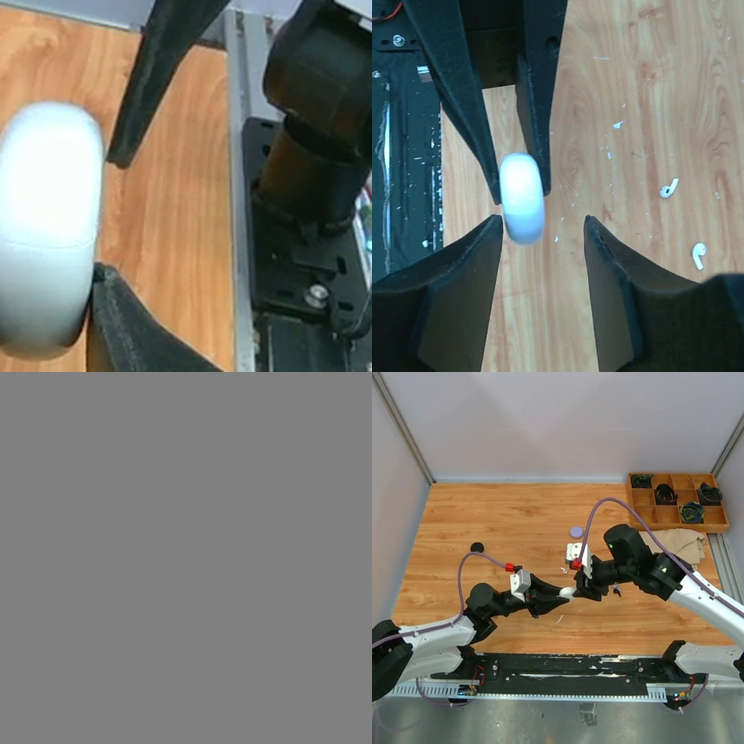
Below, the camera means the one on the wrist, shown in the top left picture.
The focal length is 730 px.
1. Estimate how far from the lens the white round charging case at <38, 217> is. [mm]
119 mm.
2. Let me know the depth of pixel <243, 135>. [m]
0.577 m.
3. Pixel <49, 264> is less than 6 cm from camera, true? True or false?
False.
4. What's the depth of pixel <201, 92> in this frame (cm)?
62.4 cm.
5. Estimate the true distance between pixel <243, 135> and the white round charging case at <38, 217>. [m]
0.465 m.
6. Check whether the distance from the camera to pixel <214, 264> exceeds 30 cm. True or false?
True.
